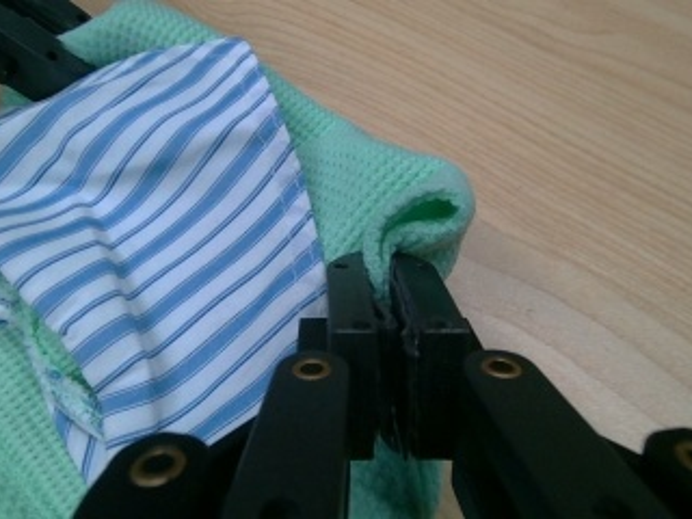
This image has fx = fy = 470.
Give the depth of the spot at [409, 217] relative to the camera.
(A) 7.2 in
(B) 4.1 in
(B) 4.1 in
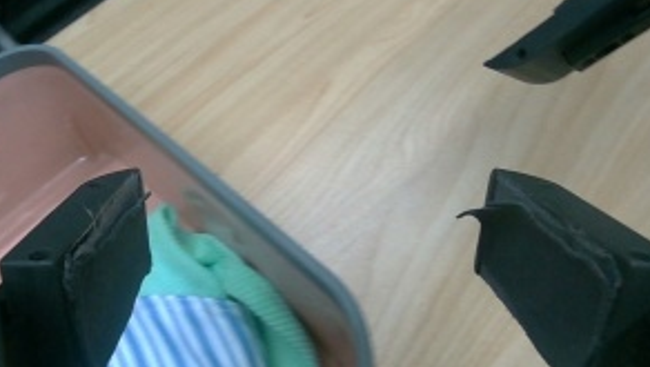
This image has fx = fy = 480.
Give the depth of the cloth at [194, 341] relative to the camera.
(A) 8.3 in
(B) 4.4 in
(A) 8.3 in
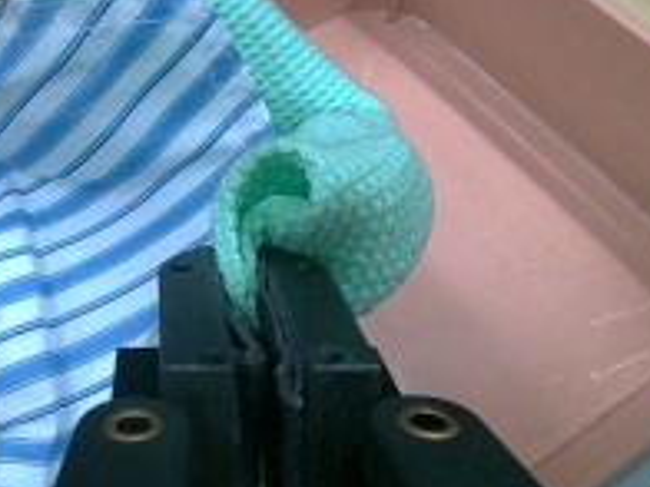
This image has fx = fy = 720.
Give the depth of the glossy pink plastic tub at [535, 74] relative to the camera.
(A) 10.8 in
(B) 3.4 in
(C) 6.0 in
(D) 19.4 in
(A) 10.8 in
